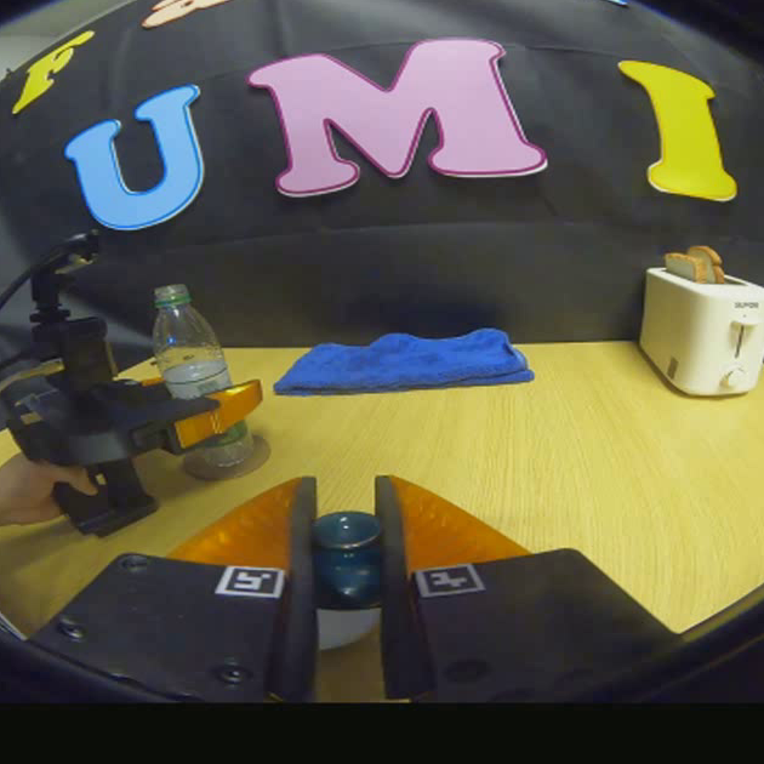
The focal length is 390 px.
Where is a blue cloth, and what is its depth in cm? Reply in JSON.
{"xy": [403, 364], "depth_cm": 54.3}
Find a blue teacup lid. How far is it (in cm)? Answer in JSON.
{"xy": [348, 530], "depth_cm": 10.3}
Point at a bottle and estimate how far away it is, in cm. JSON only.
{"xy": [187, 348], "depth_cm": 31.8}
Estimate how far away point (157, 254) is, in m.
0.631
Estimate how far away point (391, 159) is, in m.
0.474
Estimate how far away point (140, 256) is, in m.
0.637
